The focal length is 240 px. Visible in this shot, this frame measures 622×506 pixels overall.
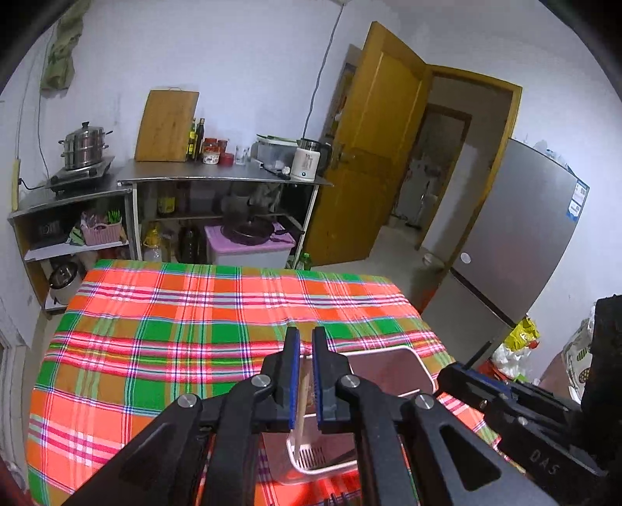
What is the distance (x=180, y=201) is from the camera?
126.0 centimetres

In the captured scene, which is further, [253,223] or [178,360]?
[253,223]

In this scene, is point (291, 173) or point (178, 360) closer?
point (178, 360)

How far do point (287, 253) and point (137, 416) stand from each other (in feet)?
4.459

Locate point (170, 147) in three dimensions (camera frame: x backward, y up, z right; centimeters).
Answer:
(-107.4, 71.8, -79.8)

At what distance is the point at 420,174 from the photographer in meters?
3.334

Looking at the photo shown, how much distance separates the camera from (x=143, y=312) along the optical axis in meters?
0.327

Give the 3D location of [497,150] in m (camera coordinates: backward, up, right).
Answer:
(-1.798, 1.370, 2.132)

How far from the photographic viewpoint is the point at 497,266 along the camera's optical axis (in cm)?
87.8

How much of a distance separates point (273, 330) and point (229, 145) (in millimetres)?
1384

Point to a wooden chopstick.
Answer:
(301, 413)

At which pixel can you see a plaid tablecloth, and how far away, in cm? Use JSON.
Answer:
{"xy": [163, 335], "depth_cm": 30.2}

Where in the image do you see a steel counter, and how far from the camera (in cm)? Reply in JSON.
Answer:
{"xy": [218, 173], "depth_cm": 106.6}

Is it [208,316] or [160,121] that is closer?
[208,316]

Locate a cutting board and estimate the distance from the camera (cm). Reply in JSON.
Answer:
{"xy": [167, 127], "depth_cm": 100.4}

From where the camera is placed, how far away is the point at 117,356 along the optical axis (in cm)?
24.2

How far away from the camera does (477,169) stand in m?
2.087

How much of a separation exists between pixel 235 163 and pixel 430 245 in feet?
8.531

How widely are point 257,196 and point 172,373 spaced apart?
4.647ft

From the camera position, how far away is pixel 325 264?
6.523 feet

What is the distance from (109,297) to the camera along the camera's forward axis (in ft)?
1.068

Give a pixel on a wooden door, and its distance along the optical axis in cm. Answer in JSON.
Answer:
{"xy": [373, 148], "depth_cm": 152.5}
